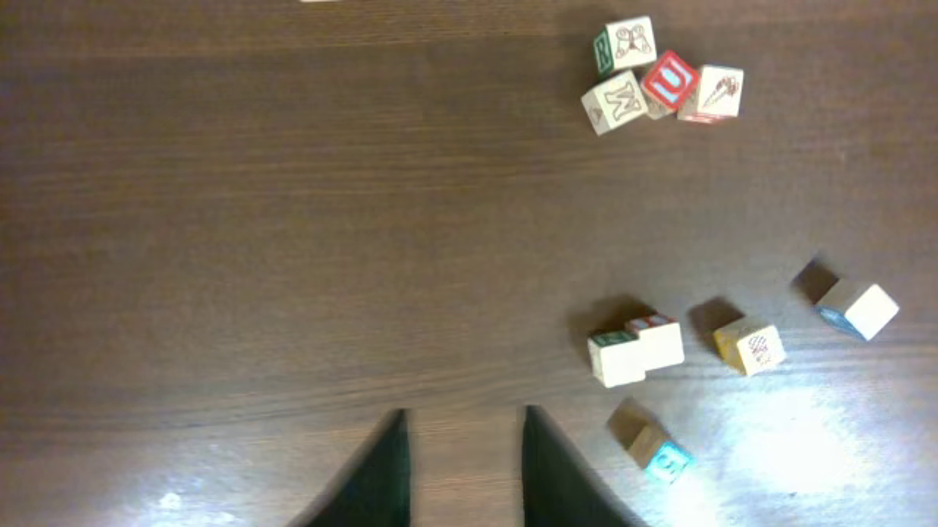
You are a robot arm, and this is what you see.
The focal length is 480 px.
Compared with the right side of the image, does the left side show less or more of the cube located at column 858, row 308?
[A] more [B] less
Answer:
B
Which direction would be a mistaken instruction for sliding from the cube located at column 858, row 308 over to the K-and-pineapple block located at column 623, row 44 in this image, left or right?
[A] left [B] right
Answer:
B
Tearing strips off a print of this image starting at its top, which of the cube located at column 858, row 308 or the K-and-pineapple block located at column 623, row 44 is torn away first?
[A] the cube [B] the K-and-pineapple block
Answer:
B
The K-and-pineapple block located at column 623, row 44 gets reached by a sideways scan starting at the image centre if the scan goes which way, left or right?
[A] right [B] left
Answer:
A
